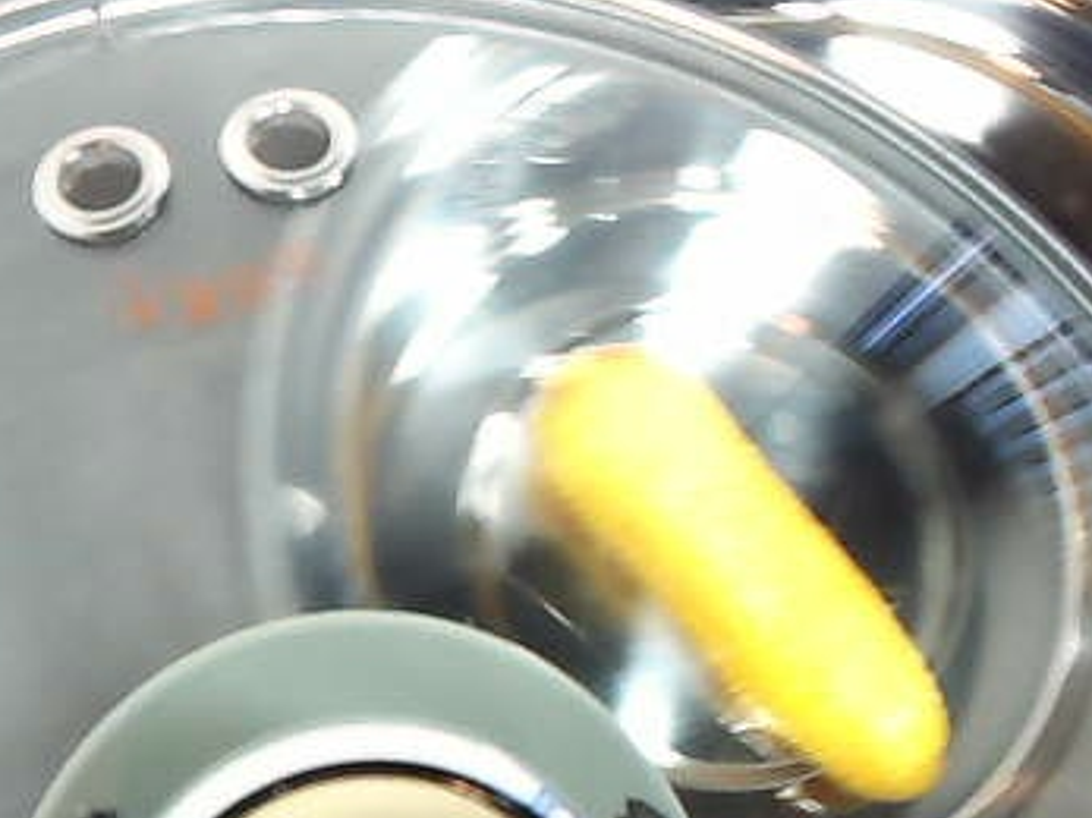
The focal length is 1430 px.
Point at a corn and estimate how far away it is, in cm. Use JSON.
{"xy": [652, 479], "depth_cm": 32.2}
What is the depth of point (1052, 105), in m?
0.321
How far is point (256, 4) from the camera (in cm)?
20.2
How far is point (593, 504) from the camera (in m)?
0.328
